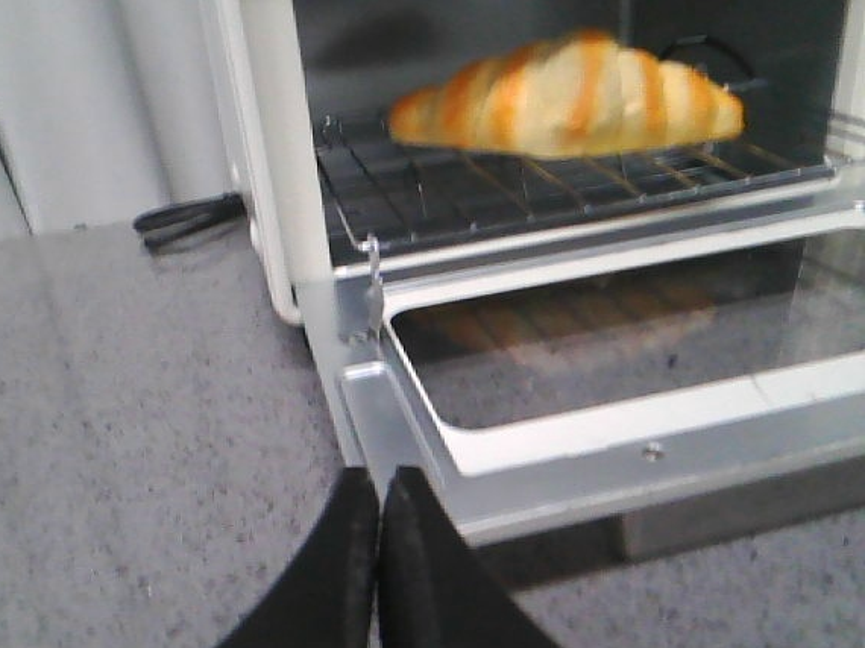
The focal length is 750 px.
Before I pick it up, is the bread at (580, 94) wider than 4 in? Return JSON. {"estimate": false}
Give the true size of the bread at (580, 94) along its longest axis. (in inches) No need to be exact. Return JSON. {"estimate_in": 6}
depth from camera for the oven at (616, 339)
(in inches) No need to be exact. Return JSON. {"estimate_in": 13}
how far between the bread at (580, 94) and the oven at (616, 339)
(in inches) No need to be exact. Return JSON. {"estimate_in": 4}
